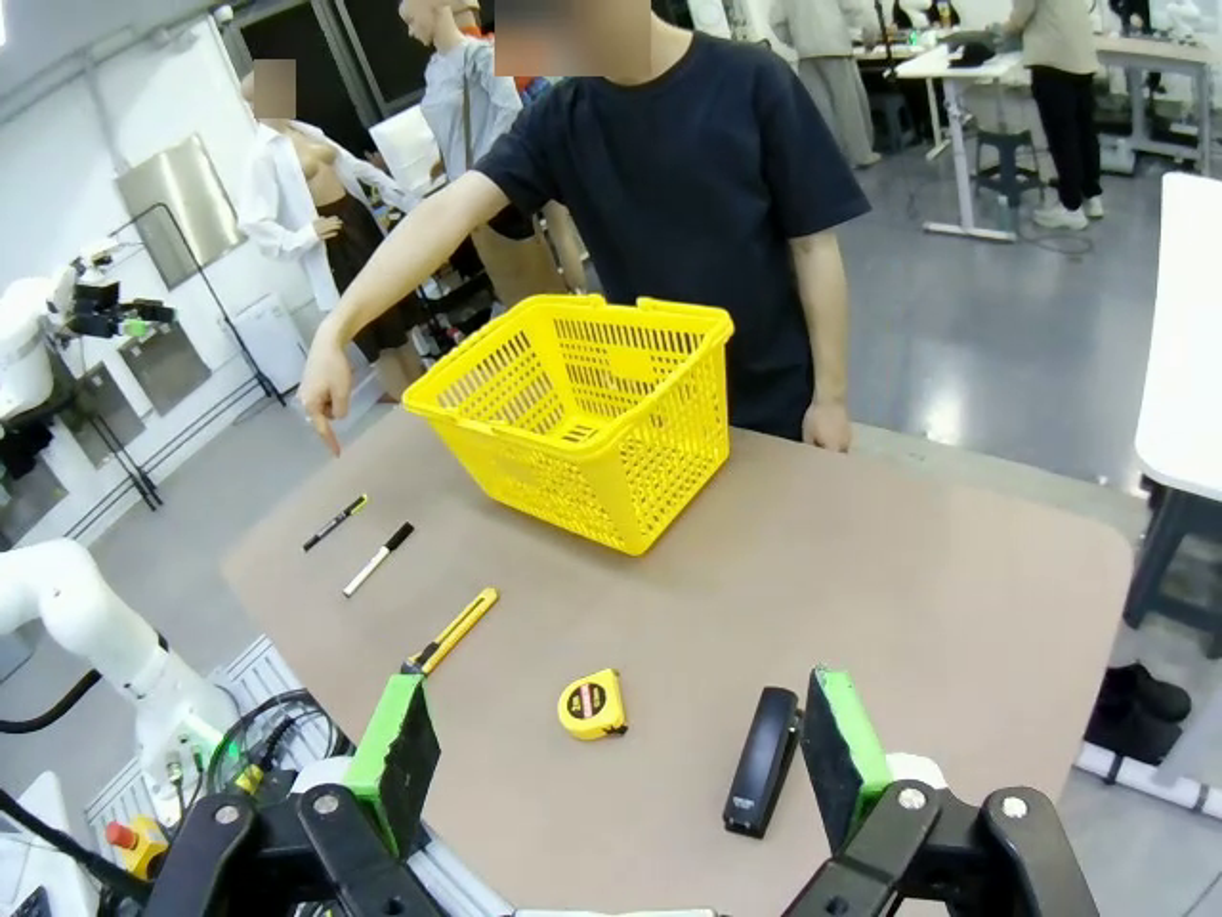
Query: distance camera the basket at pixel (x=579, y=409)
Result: Maybe 99.7 cm.
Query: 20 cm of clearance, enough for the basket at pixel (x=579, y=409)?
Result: no
